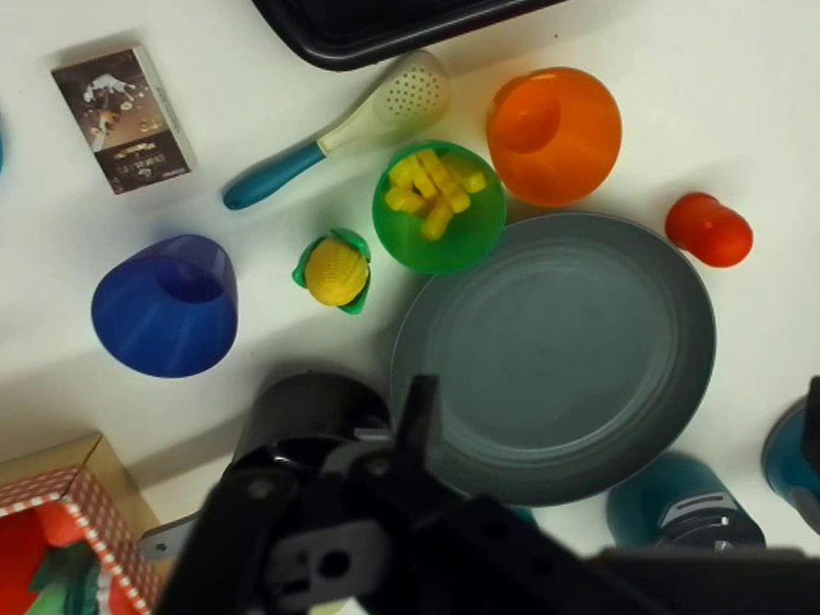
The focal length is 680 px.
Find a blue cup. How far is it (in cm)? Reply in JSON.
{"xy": [164, 319], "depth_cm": 43.9}
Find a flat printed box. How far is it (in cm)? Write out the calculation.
Pixel: (122, 115)
Opposite edges: (85, 137), (166, 96)
Span in the image = sqrt((166 - 85)^2 + (137 - 96)^2) = 91 px
Physical span ≈ 5.3 cm
Depth = focal length * physical span / span in the image = 680 * 5.3 / 91 = 39.6 cm
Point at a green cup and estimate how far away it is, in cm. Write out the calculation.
Pixel: (440, 241)
Opposite edges: (370, 207), (506, 207)
Span in the image = 506 - 370 = 136 px
Physical span ≈ 7.9 cm
Depth = focal length * physical span / span in the image = 680 * 7.9 / 136 = 39.5 cm
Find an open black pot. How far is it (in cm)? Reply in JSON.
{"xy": [312, 411], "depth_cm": 44.2}
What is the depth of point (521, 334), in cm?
51.9
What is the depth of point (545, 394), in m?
0.547
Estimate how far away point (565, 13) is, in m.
0.431
